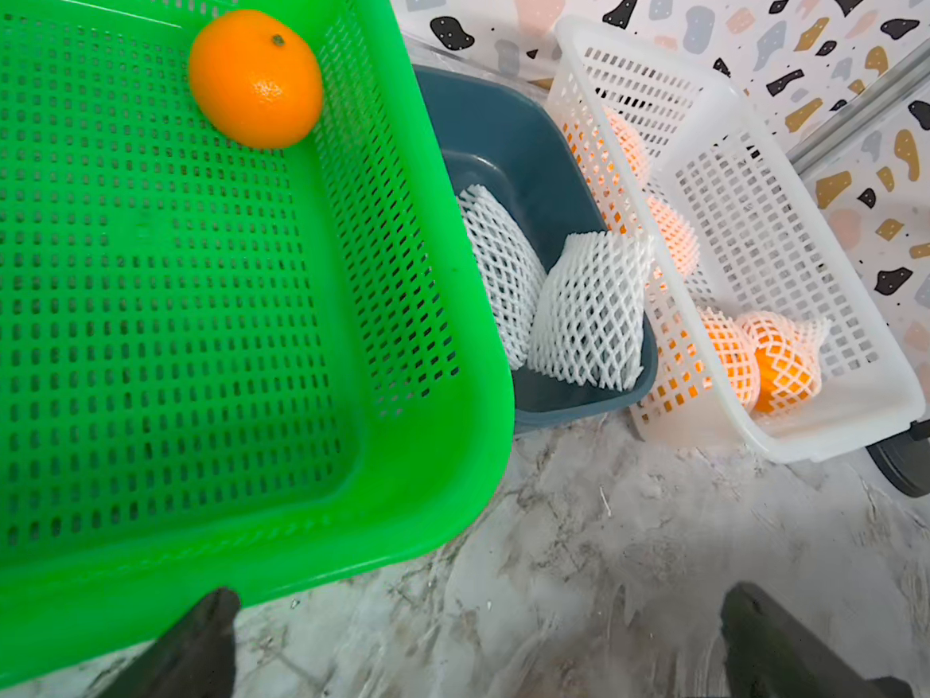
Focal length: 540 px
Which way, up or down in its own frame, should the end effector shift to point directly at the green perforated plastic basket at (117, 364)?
down
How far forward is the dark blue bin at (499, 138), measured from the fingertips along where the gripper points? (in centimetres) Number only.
37.1
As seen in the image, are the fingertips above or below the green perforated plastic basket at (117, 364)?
below
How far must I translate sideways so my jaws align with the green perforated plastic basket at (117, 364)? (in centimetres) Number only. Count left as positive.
16.6
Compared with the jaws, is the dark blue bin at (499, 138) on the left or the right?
right
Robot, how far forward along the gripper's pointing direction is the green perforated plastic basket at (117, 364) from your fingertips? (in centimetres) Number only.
14.8
